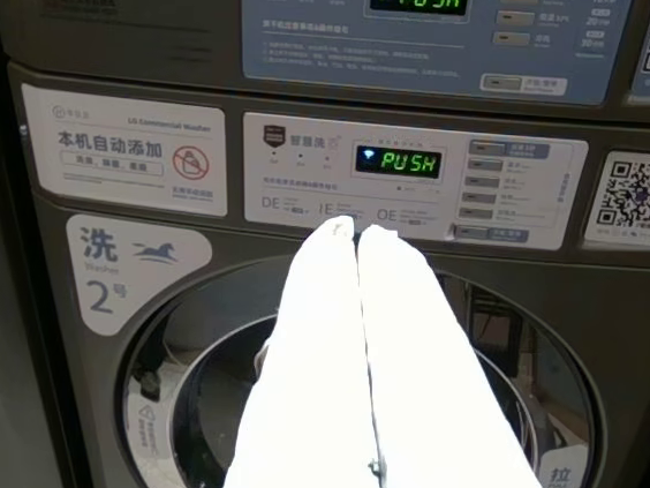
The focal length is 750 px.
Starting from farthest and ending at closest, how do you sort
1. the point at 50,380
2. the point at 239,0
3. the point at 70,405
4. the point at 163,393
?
the point at 70,405 > the point at 50,380 > the point at 163,393 > the point at 239,0

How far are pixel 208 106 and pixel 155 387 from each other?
1.144 feet

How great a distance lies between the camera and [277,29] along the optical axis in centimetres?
59.1

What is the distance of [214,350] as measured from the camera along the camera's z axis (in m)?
0.794

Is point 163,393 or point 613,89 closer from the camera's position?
point 613,89

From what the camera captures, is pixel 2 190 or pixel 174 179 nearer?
pixel 174 179

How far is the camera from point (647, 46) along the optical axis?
578mm

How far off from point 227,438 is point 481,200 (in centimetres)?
42.9

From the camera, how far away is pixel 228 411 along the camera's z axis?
84.4cm

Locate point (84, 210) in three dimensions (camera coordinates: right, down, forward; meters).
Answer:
(-0.229, -0.032, 0.715)

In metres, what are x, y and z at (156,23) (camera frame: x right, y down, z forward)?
(-0.134, -0.173, 0.604)

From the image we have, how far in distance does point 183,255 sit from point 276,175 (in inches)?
5.16

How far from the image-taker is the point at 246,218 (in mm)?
688

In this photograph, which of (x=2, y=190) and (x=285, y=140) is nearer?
(x=285, y=140)

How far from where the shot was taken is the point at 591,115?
0.606 metres

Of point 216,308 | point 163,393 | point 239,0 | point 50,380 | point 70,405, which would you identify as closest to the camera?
point 239,0

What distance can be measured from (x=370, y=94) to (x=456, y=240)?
0.505ft

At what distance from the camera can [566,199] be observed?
2.121 feet

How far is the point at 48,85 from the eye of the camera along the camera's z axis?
0.652 meters

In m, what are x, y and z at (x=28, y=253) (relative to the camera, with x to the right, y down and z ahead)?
(-0.332, 0.010, 0.832)

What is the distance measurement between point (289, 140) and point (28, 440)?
1.889 feet

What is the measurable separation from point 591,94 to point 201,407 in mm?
520

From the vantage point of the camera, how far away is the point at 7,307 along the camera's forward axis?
83.1 centimetres
